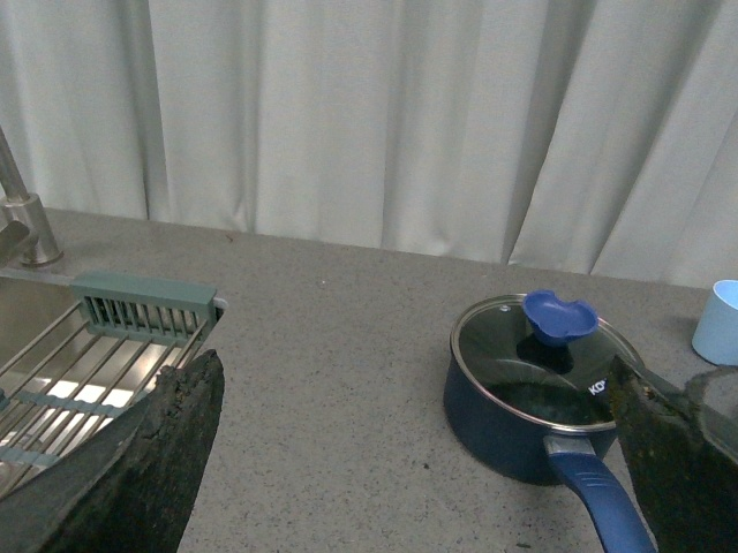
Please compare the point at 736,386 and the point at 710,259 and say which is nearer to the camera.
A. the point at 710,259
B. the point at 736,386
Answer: B.
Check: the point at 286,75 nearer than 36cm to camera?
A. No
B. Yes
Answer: A.
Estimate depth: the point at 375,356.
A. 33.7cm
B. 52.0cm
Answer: B.
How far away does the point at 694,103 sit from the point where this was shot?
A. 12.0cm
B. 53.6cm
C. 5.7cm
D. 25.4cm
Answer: B.
